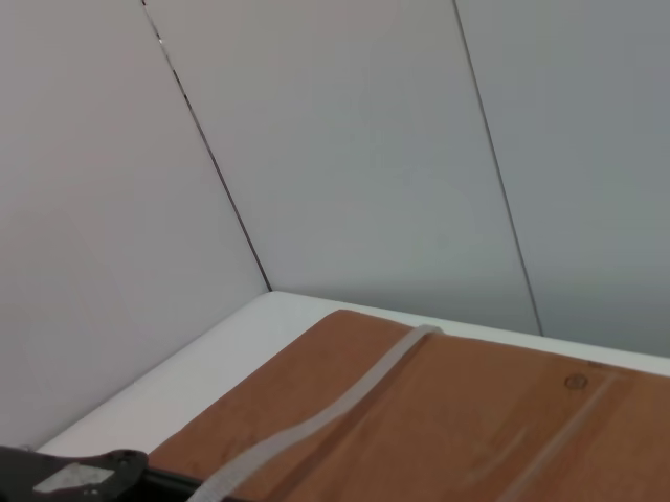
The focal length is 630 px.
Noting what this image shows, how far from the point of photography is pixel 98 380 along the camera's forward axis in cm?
85.8

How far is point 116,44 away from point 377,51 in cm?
39.6

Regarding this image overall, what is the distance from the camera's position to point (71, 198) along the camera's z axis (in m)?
0.81

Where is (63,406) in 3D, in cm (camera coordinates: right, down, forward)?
(-36.1, 20.0, 83.0)

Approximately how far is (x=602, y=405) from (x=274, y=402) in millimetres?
186

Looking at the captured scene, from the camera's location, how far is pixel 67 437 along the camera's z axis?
81.8 cm

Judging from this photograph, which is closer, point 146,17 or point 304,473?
point 304,473

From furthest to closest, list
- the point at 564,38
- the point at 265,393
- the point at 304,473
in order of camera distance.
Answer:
the point at 564,38 > the point at 265,393 > the point at 304,473

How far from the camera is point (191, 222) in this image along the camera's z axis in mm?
919

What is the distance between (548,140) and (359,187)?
0.820ft

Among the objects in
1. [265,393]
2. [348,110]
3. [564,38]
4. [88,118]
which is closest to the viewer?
[265,393]

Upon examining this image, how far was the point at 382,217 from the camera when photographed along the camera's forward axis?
2.402 ft

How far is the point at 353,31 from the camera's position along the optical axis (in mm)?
620

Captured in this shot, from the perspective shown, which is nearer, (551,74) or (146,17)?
(551,74)

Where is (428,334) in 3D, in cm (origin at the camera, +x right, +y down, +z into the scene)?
(5.2, 4.9, 38.2)

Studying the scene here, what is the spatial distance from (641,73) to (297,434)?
0.35 m

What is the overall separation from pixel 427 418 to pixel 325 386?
0.08m

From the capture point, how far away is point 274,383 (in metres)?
0.40

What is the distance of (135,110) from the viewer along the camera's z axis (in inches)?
33.47

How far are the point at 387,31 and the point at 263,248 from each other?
0.45 m

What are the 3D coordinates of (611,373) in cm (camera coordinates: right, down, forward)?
(12.4, 5.6, 29.4)

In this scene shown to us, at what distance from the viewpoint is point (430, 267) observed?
0.72 m

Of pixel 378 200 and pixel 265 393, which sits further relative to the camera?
pixel 378 200
